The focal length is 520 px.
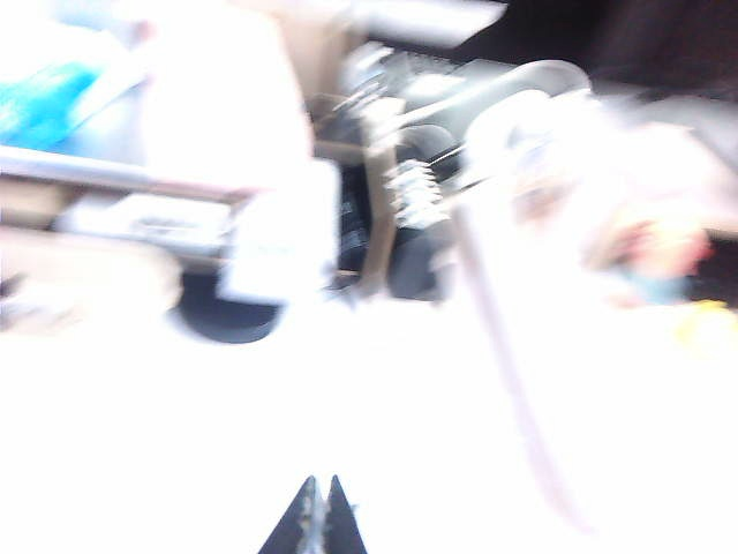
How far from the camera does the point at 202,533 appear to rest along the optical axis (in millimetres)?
327

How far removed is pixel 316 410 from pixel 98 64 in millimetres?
336

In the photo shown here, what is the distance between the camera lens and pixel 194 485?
0.350 m

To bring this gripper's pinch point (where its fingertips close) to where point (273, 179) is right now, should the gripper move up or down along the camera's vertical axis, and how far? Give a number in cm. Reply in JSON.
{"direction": "up", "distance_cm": 11.3}

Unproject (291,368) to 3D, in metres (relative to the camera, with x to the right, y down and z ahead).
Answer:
(-0.071, 0.078, 0.439)

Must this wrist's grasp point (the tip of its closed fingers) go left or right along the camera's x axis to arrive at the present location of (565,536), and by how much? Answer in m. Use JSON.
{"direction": "right", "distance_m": 0.142}

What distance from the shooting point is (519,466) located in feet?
1.330

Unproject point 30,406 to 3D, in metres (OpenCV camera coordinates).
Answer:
(-0.244, 0.093, 0.373)

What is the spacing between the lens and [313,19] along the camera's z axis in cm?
55.2

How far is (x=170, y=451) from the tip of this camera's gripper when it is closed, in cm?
31.2

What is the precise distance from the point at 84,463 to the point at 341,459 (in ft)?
0.563

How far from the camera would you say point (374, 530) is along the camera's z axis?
34.8 cm

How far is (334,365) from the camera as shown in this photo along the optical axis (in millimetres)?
449

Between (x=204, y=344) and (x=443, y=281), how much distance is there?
0.237 metres

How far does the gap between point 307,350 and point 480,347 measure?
0.538ft

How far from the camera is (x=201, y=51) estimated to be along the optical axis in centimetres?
45.6

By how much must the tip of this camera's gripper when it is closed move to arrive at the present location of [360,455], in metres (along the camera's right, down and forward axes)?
(-0.002, 0.096, 0.292)

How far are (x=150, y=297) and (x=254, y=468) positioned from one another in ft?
0.595

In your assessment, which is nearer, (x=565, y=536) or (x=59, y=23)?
(x=565, y=536)

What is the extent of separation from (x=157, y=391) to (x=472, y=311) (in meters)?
0.302

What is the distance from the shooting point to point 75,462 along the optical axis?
1.143 ft

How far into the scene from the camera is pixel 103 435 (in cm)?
36.6

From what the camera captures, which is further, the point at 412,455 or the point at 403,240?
the point at 403,240

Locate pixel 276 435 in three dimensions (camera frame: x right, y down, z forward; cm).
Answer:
(-7.4, 11.9, 38.9)
